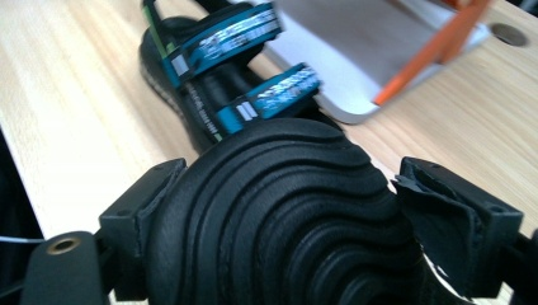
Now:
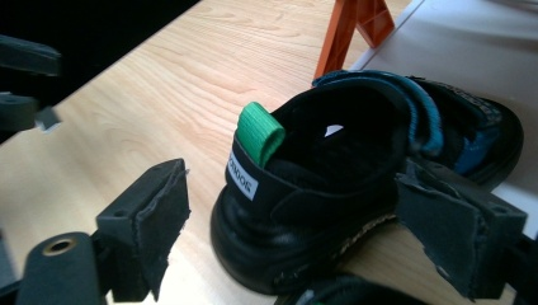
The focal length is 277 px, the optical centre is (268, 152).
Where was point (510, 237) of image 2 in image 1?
on the gripper
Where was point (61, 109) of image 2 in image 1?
out of view
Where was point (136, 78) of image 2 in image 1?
out of view
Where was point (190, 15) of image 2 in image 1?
out of view
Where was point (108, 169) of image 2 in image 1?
out of view
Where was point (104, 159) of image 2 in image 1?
out of view
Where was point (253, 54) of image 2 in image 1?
out of view
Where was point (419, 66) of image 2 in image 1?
out of view
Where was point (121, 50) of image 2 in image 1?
out of view
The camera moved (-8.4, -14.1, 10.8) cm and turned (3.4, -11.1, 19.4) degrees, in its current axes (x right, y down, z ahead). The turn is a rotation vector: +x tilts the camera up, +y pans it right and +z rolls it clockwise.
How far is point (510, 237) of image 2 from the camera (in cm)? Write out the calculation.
In image 1: it moves with the camera, so can't triangulate
Depth by eye ≈ 6.0 cm
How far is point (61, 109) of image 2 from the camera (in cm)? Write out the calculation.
In image 1: out of view, so can't triangulate
Depth by eye ≈ 35.1 cm
